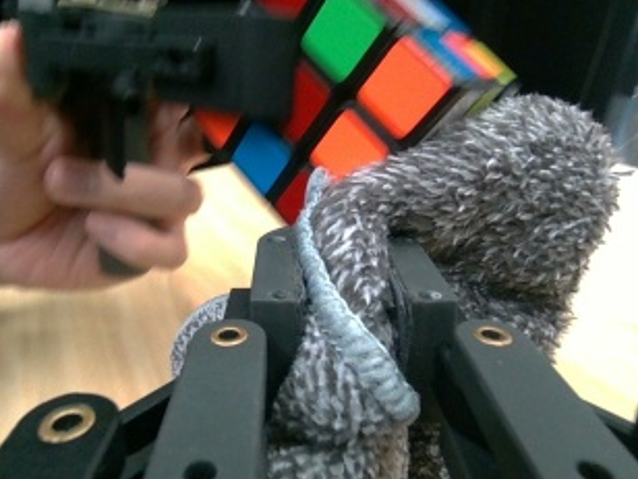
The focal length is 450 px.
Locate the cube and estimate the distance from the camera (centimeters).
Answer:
(378, 75), 9.5 centimeters

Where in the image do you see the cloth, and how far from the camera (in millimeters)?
(483, 187), 91 millimeters

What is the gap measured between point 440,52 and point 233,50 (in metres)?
0.04

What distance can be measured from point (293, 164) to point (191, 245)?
0.868 ft

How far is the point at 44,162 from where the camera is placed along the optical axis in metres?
0.17

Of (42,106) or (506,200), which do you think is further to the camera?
(42,106)

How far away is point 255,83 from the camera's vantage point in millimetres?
101

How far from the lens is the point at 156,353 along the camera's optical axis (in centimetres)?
25.3

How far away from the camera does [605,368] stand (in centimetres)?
24.6

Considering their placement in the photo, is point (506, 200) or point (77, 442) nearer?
point (77, 442)

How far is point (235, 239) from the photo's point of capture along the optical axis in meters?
0.36

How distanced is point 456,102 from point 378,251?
3.7 centimetres

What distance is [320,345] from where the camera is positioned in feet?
0.24

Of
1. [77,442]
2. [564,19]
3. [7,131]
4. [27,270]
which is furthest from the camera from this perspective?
[564,19]

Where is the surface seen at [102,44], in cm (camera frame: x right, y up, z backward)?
(-5.4, 4.9, -10.9)

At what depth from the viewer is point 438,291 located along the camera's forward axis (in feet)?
0.25

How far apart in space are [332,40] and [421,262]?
5.2 cm

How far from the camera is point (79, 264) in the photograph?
0.20m

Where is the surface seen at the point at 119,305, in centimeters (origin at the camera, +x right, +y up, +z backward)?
(-13.2, -4.4, -29.0)
